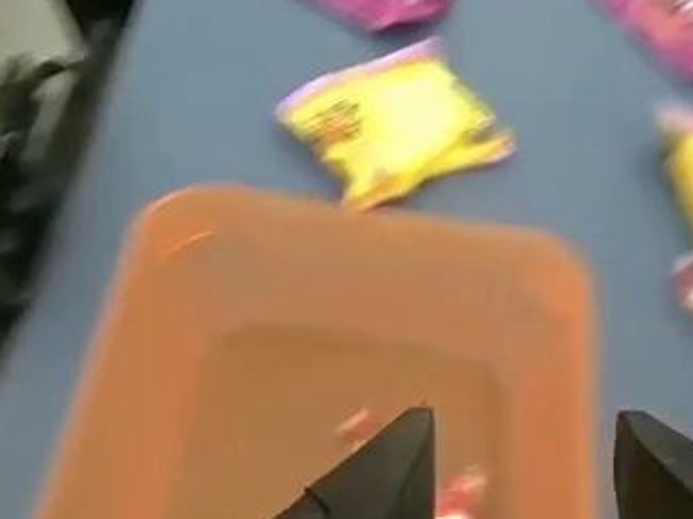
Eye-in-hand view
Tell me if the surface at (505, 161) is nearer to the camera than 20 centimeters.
no
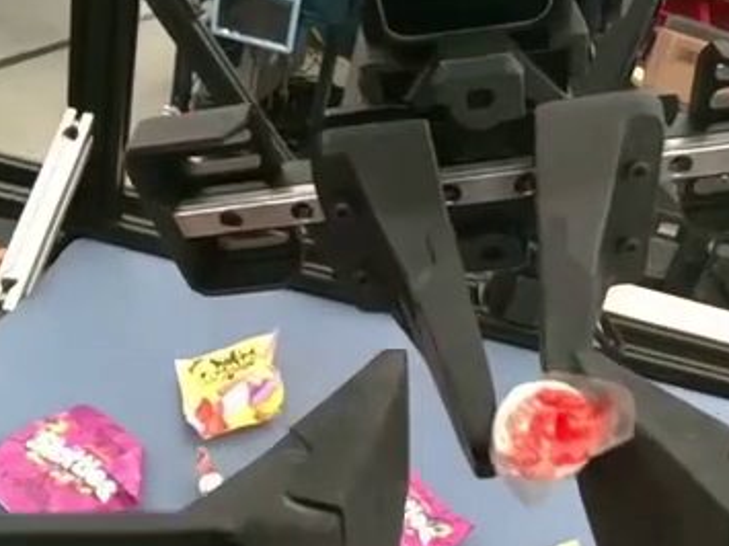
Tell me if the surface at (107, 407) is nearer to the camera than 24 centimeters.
no
